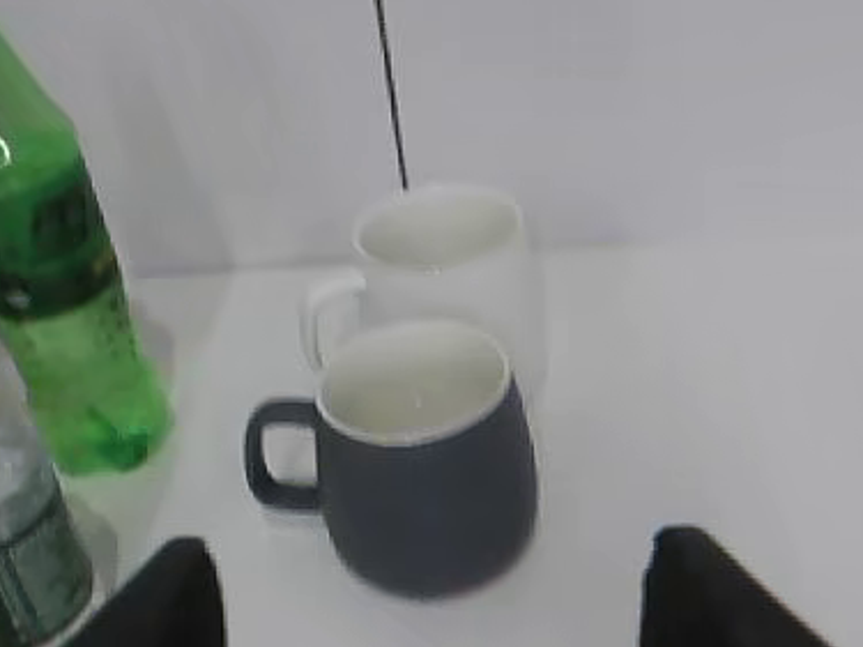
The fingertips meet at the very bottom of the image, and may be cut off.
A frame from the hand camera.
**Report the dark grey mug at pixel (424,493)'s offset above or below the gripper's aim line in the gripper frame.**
129mm down

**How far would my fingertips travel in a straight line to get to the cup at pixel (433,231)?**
Around 442mm

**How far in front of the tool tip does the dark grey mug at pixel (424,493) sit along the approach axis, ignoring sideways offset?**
Around 251mm

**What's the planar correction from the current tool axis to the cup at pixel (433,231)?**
7mm right / 87mm down

